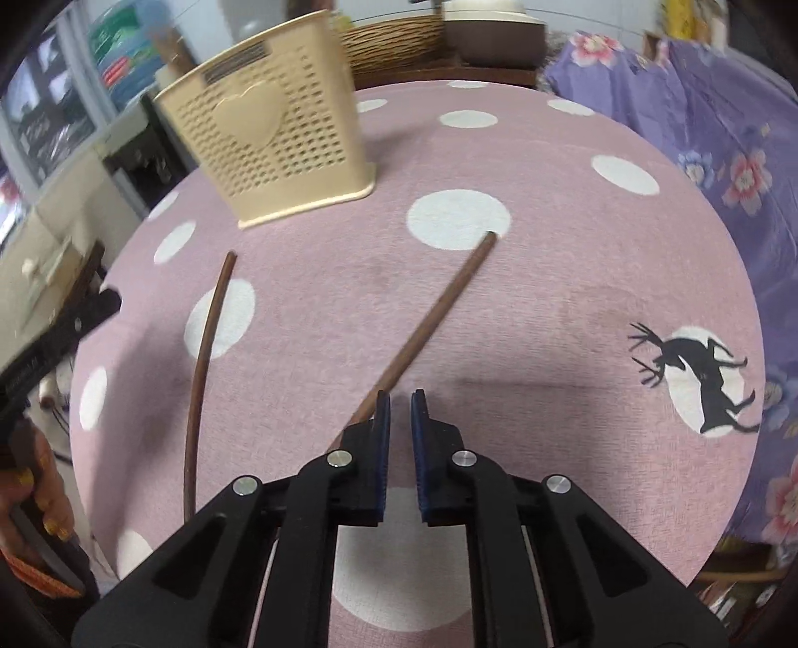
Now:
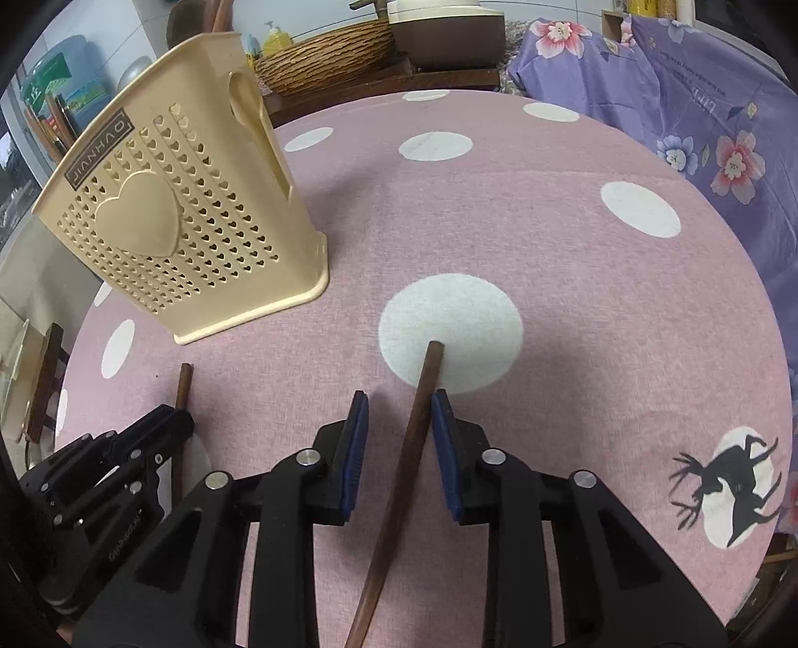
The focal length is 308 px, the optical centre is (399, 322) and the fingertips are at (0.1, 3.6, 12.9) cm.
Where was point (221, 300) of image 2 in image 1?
[290, 190]
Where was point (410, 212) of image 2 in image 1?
[441, 155]
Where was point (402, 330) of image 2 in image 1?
[425, 215]
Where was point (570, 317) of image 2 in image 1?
[548, 221]
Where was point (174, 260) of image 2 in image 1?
[267, 150]
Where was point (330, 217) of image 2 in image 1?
[380, 154]
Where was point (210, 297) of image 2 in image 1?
[283, 186]
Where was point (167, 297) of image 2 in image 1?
[248, 182]
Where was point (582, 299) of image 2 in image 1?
[559, 213]
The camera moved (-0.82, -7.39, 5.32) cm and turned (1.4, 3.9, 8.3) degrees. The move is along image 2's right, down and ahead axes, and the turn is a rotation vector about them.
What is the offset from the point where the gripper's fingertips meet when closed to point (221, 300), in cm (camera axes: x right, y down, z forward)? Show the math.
Match in image 1: (290, 190)
Lens distortion: too large to triangulate
Estimated depth ≈ 16.3 cm
Right of the camera ≈ -10.8 cm
Down from the camera ≈ -1.3 cm
Offset = (right, down, depth) - fingertips = (-10.8, -1.3, 16.3) - (0.1, 3.6, 12.9) = (-10.9, -4.9, 3.4) cm
Would closing now pinch that exact spot? no
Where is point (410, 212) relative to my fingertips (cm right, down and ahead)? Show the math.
Match in image 1: (441, 155)
Lens distortion: too large to triangulate
Estimated depth ≈ 20.4 cm
Right of the camera ≈ 0.7 cm
Down from the camera ≈ -7.7 cm
Offset = (right, down, depth) - fingertips = (0.7, -7.7, 20.4) - (0.1, 3.6, 12.9) = (0.6, -11.3, 7.5) cm
Would closing now pinch that exact spot? no
